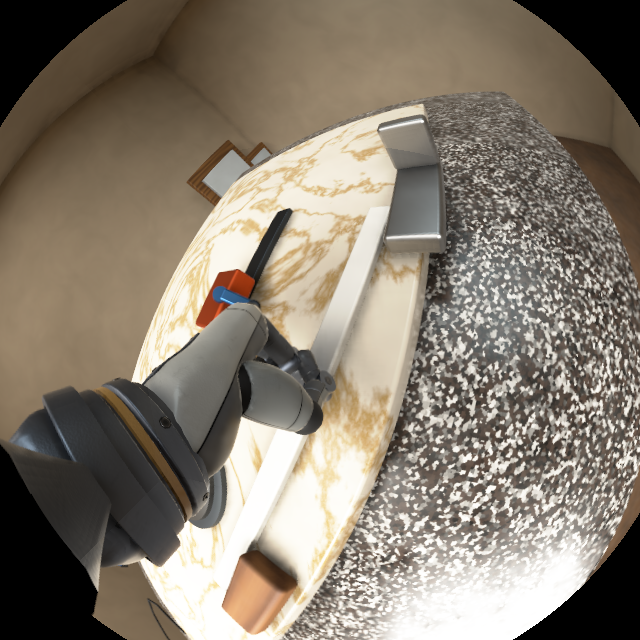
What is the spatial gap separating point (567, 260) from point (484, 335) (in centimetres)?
14.6

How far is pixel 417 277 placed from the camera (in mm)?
192

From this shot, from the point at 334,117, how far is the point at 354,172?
2.32 meters

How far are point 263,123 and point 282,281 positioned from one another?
9.402 feet

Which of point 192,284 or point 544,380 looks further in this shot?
point 192,284

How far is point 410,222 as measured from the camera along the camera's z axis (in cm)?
18.7

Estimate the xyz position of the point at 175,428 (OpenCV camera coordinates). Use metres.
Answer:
(-0.045, 0.033, 0.054)

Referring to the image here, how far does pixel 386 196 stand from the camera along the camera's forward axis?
0.26 metres

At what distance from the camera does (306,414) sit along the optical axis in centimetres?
10.9

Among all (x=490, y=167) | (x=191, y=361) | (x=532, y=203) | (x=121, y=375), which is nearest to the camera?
(x=191, y=361)

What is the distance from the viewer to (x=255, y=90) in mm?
1451

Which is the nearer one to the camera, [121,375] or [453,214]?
[453,214]

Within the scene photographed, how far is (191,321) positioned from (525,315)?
1.776 feet

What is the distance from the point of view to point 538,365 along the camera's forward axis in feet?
0.42

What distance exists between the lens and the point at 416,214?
0.19m

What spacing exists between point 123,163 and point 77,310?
4.575 ft

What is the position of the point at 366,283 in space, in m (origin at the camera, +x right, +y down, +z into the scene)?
(0.045, -0.035, 0.211)

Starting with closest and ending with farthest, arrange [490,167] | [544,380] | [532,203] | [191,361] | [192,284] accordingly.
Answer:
[191,361]
[544,380]
[532,203]
[490,167]
[192,284]

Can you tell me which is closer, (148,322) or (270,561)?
(270,561)

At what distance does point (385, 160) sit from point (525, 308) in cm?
30.6

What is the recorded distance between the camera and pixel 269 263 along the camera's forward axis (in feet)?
1.10

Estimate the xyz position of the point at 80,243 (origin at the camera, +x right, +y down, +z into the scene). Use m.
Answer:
(-2.012, -0.643, 1.032)

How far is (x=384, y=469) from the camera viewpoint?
0.17 metres
